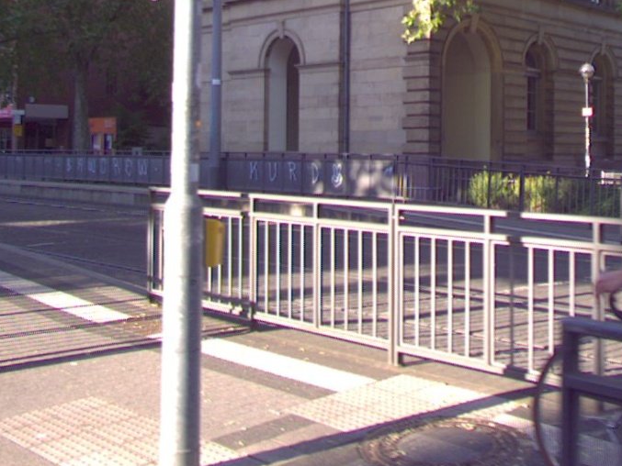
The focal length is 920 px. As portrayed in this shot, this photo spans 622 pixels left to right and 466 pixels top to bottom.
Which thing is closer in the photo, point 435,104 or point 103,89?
point 435,104

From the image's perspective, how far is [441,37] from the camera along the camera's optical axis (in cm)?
2490

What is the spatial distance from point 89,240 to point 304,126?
21.3m

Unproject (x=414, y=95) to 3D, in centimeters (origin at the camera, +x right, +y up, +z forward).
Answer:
(288, 368, 2513)

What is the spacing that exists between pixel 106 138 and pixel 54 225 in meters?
38.0

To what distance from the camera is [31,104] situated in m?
54.2

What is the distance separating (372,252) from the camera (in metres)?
11.9

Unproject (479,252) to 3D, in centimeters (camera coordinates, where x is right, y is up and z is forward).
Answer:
(219, -26, 1181)

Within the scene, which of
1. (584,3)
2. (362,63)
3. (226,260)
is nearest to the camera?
(226,260)

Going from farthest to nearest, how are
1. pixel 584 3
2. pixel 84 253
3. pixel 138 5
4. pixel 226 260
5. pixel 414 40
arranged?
pixel 138 5, pixel 584 3, pixel 414 40, pixel 84 253, pixel 226 260

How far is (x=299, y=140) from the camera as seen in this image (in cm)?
3432

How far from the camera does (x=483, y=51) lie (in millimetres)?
26842

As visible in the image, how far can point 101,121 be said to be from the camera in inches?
2081

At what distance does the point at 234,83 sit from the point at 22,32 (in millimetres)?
17233

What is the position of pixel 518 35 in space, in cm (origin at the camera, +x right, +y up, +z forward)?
(642, 593, 2750)

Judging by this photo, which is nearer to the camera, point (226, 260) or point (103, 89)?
point (226, 260)

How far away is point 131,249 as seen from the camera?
40.3 feet

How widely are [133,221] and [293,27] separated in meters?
13.4

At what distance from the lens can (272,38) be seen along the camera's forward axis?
29.5 m

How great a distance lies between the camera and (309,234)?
14.5 metres

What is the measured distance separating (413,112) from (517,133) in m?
4.45

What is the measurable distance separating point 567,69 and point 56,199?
54.2 ft
